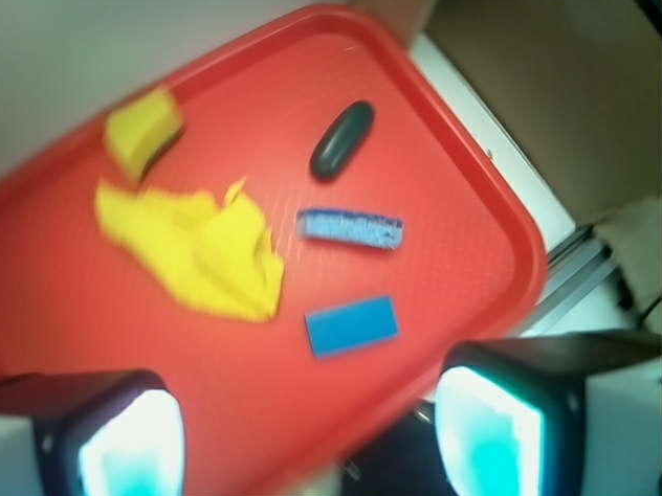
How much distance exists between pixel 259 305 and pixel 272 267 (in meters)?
0.028

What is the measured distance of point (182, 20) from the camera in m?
0.246

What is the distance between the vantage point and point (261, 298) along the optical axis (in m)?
0.241

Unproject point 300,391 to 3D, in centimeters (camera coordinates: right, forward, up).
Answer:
(-2.2, 24.3, -10.3)

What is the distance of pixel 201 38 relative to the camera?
0.264 metres

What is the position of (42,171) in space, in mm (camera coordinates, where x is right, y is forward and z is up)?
(-228, 249, 62)

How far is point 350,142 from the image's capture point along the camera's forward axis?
26.6 centimetres

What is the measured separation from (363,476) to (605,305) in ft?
0.778

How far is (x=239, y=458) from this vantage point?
0.232 metres

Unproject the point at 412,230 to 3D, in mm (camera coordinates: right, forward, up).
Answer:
(63, 270, 13)

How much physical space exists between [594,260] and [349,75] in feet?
0.832

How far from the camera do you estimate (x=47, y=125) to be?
0.798 feet

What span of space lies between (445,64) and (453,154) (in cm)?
8.9

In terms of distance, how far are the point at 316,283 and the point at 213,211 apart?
9.5 cm

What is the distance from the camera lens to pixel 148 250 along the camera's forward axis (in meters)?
0.234

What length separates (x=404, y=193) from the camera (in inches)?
10.81

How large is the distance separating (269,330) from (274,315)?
0.011 m

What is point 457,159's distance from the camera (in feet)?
0.915
